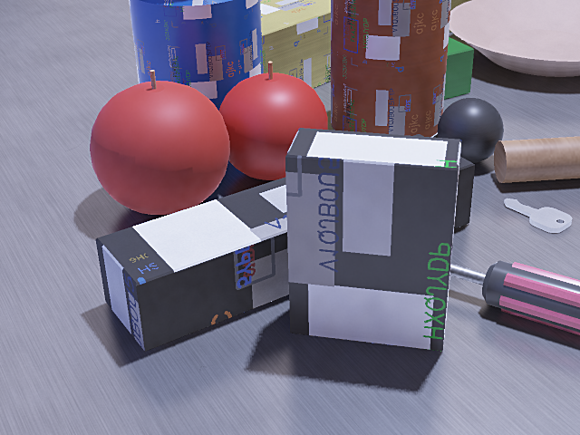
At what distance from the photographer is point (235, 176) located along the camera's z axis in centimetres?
53.8

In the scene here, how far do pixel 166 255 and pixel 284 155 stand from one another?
127mm

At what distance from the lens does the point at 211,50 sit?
53.6cm

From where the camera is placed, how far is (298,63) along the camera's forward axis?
0.631 meters

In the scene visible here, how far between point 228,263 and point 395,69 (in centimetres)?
19.4

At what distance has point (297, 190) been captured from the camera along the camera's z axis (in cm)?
36.5

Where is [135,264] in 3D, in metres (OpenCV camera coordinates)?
(-0.068, 0.021, 0.390)

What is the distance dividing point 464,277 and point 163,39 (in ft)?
0.784

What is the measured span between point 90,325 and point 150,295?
4.8cm

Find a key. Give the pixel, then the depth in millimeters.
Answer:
(542, 217), 483 millimeters

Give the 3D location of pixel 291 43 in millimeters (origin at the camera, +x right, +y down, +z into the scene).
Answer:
(1, -122, 618)

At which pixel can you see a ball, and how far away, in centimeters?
[472,128], 52.0 centimeters

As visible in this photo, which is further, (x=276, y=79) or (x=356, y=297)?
(x=276, y=79)

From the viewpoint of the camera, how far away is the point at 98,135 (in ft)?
1.539

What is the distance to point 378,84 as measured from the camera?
53.8 cm

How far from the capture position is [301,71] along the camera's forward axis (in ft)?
2.086

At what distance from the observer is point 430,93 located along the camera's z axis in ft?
1.802

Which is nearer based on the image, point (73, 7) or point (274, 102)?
point (274, 102)

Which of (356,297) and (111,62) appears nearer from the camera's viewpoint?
(356,297)
